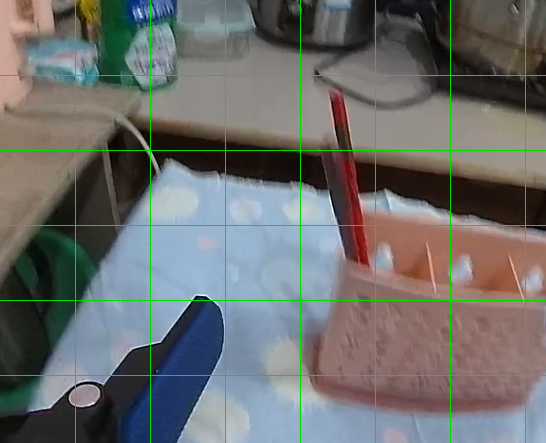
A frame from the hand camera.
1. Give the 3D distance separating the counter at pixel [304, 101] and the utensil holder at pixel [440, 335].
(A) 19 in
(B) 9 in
A
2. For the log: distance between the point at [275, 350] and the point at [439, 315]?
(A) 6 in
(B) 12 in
A
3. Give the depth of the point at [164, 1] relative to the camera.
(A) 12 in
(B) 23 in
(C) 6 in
B
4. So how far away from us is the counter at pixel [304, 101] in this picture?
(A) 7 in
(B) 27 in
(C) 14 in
B
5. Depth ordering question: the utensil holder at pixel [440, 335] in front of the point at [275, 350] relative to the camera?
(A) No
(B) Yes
B
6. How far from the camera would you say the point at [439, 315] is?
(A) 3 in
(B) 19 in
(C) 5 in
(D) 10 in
D
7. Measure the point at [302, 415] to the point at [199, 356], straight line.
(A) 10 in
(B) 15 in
A
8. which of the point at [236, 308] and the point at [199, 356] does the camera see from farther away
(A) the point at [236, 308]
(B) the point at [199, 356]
A
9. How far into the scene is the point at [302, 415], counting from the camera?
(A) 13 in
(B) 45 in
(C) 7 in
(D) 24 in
A
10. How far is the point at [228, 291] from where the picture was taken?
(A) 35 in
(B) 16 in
B
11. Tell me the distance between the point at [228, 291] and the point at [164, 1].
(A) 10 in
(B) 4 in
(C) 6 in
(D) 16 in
D
